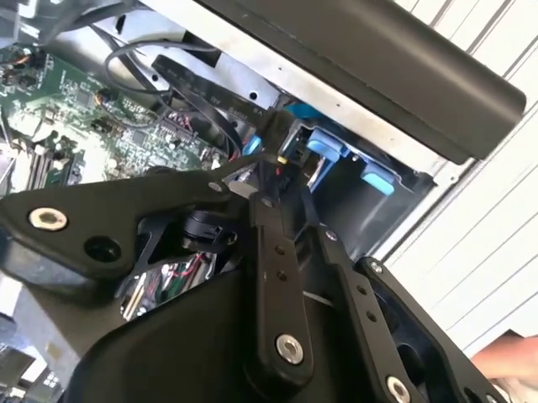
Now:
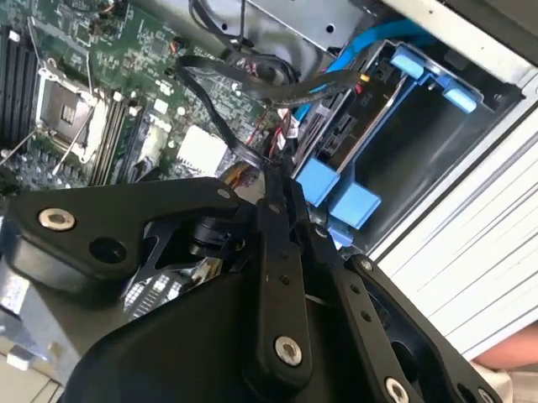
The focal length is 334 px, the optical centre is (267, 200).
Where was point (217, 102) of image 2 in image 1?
[151, 154]
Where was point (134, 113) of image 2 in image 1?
[59, 167]
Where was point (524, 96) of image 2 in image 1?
[436, 184]
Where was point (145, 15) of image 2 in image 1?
[66, 66]
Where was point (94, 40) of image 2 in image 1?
[10, 90]
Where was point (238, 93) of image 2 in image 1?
[172, 146]
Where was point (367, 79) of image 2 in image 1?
[284, 161]
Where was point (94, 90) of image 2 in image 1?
[13, 141]
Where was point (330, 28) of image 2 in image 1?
[254, 94]
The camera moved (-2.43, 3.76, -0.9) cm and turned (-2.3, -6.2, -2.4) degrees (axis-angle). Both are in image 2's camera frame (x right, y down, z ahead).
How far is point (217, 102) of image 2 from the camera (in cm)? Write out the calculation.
Match in image 1: (151, 154)
Lens distortion: small
With the camera's turn undone = (151, 154) rotated by (2.3, 6.2, 2.4) degrees = (192, 138)
Shift in y = 138 - 102 = 36 px
Pixels from centre = 138 - 200 = -62 px
Depth = (focal length · move down - pixels from centre · move ahead) / shift = (334 · 3.76 - (-62) · (-0.9)) / 36 = (1255.84 - 55.8) / 36 = 1200.04 / 36 = 33.3 cm
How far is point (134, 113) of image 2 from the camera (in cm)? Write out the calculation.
Match in image 1: (59, 167)
Lens distortion: small
With the camera's turn undone = (59, 167) rotated by (2.3, 6.2, 2.4) degrees = (107, 148)
Shift in y = 148 - 113 = 35 px
Pixels from centre = 148 - 200 = -52 px
Depth = (focal length · move down - pixels from centre · move ahead) / shift = (334 · 3.76 - (-52) · (-0.9)) / 35 = (1255.84 - 46.8) / 35 = 1209.04 / 35 = 34.5 cm
